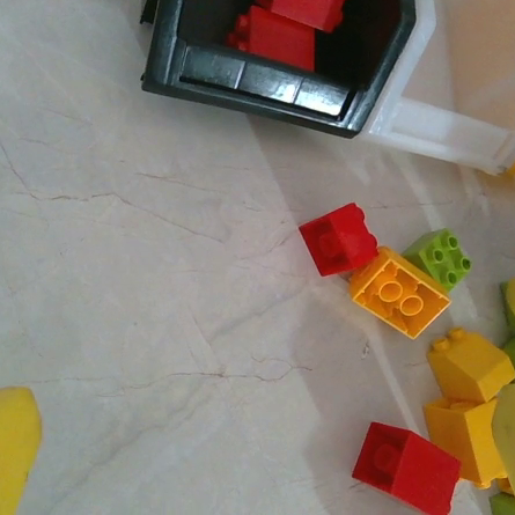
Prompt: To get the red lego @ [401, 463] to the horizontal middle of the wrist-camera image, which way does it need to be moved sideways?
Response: Left.

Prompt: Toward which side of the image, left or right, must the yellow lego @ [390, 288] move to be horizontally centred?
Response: Left.

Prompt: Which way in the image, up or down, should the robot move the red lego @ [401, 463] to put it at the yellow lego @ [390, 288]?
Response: Up.

